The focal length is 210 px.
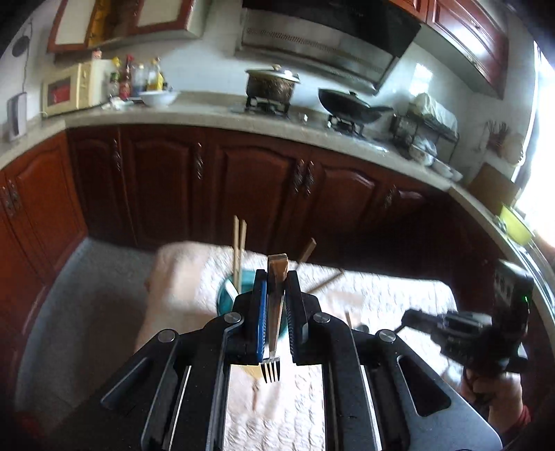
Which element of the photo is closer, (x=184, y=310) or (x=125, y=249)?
(x=184, y=310)

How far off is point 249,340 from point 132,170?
0.98m

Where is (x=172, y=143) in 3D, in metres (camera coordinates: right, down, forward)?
(-0.396, -0.327, 0.721)

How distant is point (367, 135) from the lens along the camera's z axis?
107.9 cm

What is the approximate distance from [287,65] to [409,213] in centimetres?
107.0

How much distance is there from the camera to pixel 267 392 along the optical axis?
29.5 cm

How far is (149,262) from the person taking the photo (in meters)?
1.06

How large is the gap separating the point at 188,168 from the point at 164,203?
22.5cm

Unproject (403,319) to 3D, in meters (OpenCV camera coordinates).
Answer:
(0.152, 0.109, 0.201)

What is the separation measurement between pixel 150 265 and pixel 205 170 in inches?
26.05

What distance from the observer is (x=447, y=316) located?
0.18 m

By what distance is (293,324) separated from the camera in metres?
0.08

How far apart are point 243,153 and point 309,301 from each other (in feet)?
2.48

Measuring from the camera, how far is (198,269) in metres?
0.44

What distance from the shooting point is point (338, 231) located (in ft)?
3.31

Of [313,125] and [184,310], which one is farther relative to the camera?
[313,125]

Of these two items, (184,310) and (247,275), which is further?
(184,310)

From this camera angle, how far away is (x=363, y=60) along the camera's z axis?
85.7 cm

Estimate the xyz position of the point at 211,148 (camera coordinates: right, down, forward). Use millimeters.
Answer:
(-241, -299, 748)

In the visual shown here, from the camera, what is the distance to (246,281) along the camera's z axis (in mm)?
347

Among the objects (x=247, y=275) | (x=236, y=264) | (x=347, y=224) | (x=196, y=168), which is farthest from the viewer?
(x=347, y=224)

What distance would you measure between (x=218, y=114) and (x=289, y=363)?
77.1 centimetres

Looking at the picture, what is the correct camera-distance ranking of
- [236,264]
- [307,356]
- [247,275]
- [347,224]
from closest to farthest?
1. [307,356]
2. [236,264]
3. [247,275]
4. [347,224]
